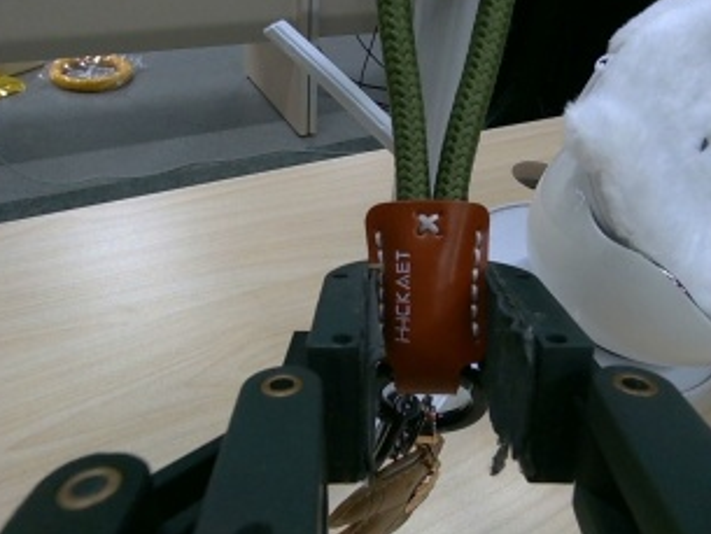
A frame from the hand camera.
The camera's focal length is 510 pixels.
(1) what depth is the spot at pixel <416, 250> at
[centimetres] A rough figure will do.
Solution: 10 centimeters from the camera.
(2) Next, the distance between the spot at pixel <264, 257> and the spot at pixel <665, 187>. [centimetres] A rough figure will do.
Solution: That's roughly 22 centimeters.
(3) Checking: how far is the spot at pixel <143, 402> from my camera right now? [centimetres] A rough figure will do.
Solution: Estimated at 24 centimeters.
(4) Can you tell me whether the spot at pixel <269, 124> or the spot at pixel <514, 348> is closer to the camera?
Solution: The spot at pixel <514, 348>.
(5) Find the distance between the spot at pixel <665, 187> and the camera. [centimetres] A rough figure will do.
Solution: Around 20 centimeters.
(6) Depth ordering question: the spot at pixel <101, 120> in front of the spot at pixel <264, 257> relative to the camera?
Solution: No
